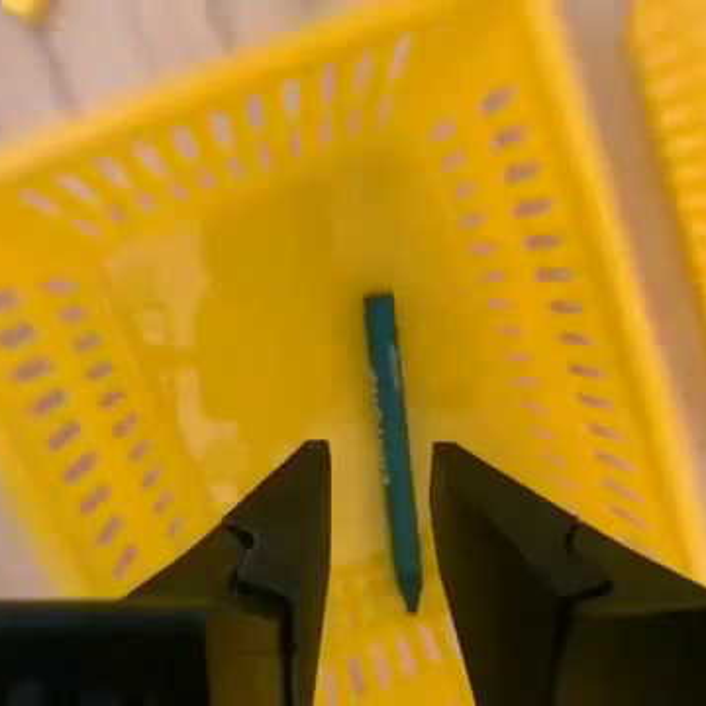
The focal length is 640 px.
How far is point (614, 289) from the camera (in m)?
0.114
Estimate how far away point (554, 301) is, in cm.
13.2
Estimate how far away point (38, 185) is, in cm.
10.5
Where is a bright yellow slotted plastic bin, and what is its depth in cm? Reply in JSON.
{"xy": [99, 395], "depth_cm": 13.9}
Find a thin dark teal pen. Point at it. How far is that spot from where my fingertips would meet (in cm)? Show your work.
Where the fingertips would meet: pixel (390, 466), depth ~ 10.9 cm
Thin dark teal pen: pixel (389, 442), depth ~ 16.1 cm
Forward = object depth - fingertip depth = 16.1 - 10.9 = 5.2 cm
Right of the fingertips ~ 0.5 cm
Down from the fingertips ~ 0.3 cm
Total distance = sqrt(forward**2 + right**2 + down**2) = sqrt(5.2**2 + 0.5**2 + 0.3**2) = 5.2 cm
